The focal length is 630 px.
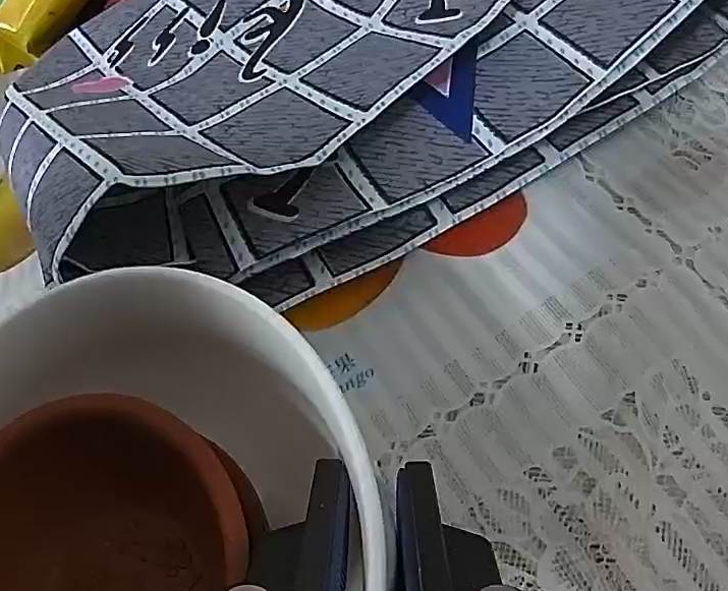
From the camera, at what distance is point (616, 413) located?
141 millimetres

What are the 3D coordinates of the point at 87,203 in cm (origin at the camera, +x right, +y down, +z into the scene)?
(-6.4, -2.1, 13.4)

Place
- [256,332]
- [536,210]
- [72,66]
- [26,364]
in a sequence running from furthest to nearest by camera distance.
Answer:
[72,66]
[536,210]
[26,364]
[256,332]

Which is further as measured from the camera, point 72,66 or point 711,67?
point 72,66

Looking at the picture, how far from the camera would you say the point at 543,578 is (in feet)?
0.409

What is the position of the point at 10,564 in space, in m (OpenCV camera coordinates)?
(-0.077, 0.058, 0.112)

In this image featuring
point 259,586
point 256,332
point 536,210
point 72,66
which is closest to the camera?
point 259,586

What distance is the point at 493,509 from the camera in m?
0.137

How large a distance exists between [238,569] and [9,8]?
343 mm

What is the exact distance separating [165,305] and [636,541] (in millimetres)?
114

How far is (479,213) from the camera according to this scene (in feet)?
0.602

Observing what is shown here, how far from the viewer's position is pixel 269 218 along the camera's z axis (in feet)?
0.571

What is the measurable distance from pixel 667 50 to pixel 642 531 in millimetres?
148

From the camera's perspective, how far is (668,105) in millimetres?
187

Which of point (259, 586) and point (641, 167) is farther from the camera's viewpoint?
point (641, 167)

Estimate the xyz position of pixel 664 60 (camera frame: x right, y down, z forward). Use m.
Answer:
(0.097, -0.077, 0.177)

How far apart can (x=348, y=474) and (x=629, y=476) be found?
7.6 centimetres

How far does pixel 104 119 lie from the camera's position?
0.182 meters

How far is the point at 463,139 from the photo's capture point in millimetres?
180

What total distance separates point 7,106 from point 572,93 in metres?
0.210

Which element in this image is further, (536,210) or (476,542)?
(536,210)

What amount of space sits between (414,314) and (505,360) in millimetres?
29

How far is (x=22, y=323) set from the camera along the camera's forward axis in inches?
5.12
